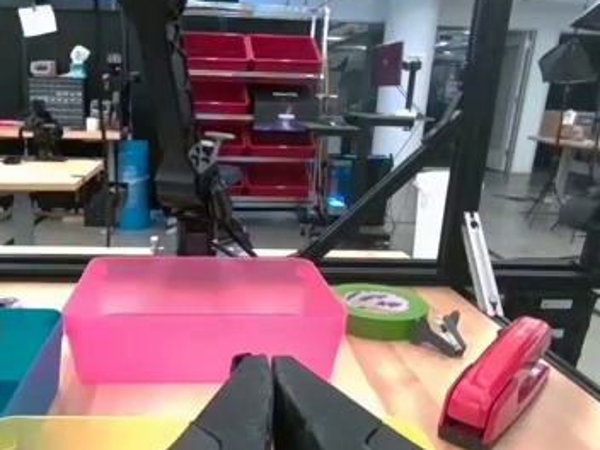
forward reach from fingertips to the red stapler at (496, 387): 0.269 metres.
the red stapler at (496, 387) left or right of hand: Right.
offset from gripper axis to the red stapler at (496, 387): 0.196 metres right, 0.157 metres down.
